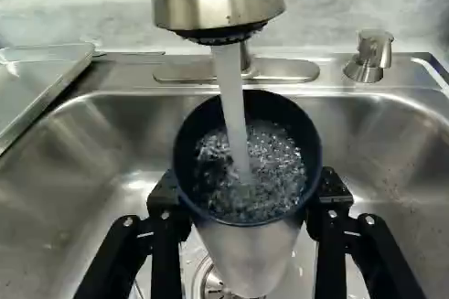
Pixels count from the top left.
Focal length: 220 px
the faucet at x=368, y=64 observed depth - 12 inches
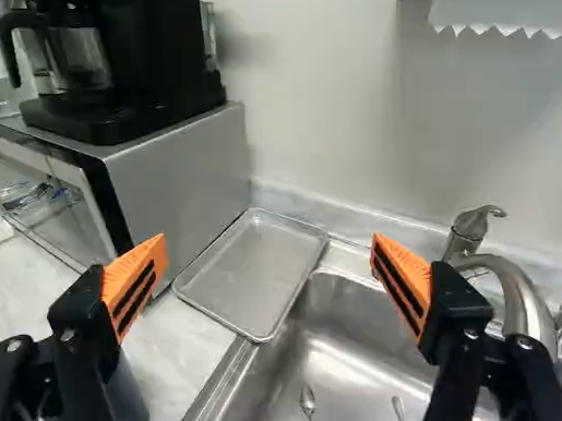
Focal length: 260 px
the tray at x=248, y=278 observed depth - 22 inches
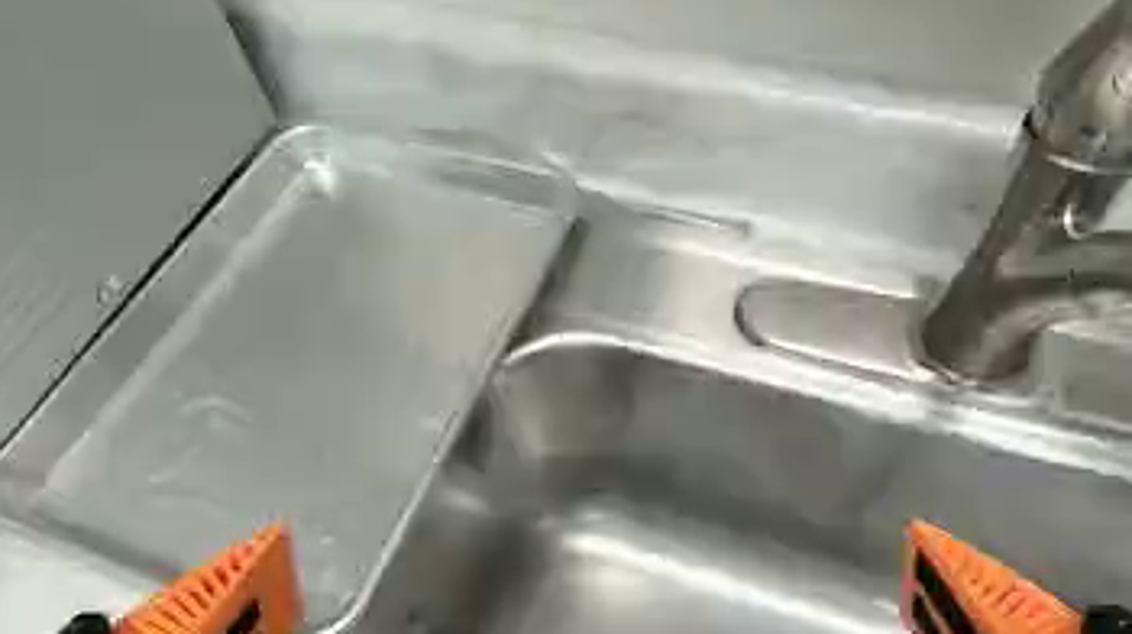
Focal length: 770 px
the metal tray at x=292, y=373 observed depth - 18 inches
